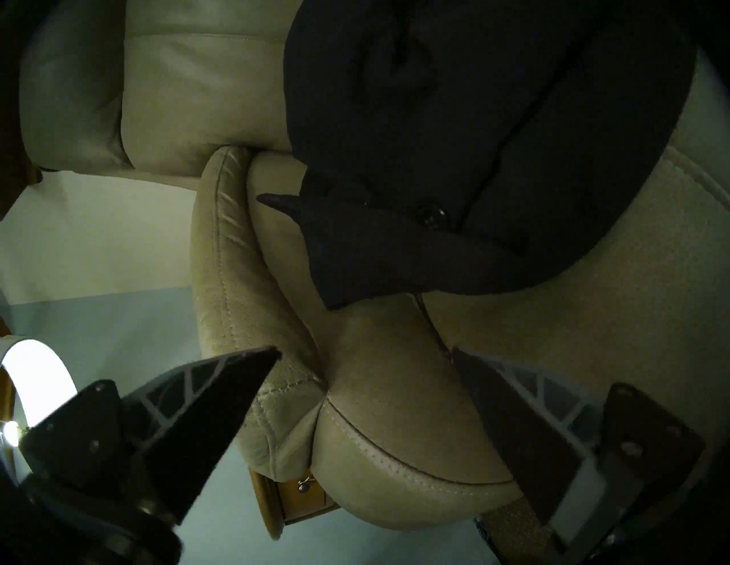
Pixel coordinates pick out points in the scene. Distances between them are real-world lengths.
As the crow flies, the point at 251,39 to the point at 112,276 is one hundred twenty-eight centimetres.
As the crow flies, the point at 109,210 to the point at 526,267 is one hundred thirty-two centimetres.
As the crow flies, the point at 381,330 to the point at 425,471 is nine centimetres.
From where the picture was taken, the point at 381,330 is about nineteen centimetres away.
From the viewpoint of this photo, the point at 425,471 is fourteen centimetres away.
